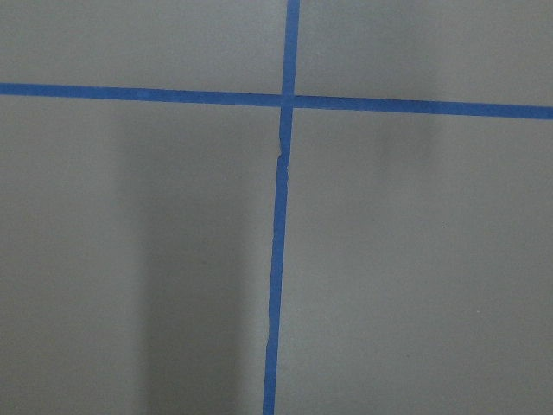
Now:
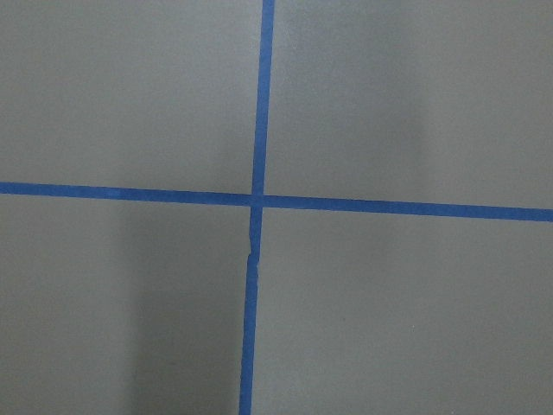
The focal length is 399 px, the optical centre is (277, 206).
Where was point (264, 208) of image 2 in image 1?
[295, 109]
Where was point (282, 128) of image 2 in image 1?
[313, 24]
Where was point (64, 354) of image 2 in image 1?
[99, 254]
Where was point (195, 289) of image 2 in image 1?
[225, 191]
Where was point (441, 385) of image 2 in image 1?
[470, 285]
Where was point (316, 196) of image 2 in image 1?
[348, 96]
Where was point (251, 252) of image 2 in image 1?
[280, 153]
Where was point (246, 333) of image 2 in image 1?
[276, 234]
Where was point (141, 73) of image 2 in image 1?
out of view
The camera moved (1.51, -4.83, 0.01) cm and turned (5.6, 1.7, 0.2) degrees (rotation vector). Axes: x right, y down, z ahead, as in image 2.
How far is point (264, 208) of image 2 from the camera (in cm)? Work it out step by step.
Same point in image 1: (295, 109)
Lens distortion: small
With the camera's turn undone = (295, 109) rotated by (-5.6, -1.7, -0.2) degrees = (283, 149)
Parallax in y = 149 - 208 = -59 px
Pixels from centre = 149 - 206 = -57 px
Depth = (focal length · move down - pixels from centre · move ahead) / parallax = (399 · (-4.83) - (-57) · 0.01) / (-59) = (-1927.17 - (-0.57)) / (-59) = -1926.6 / (-59) = 32.7 cm
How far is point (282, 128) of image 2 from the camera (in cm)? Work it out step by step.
Same point in image 1: (313, 24)
Lens distortion: small
With the camera's turn undone = (313, 24) rotated by (-5.6, -1.7, -0.2) degrees = (299, 69)
Parallax in y = 69 - 128 = -59 px
Pixels from centre = 69 - 206 = -137 px
Depth = (focal length · move down - pixels from centre · move ahead) / parallax = (399 · (-4.83) - (-137) · 0.01) / (-59) = (-1927.17 - (-1.37)) / (-59) = -1925.8 / (-59) = 32.6 cm
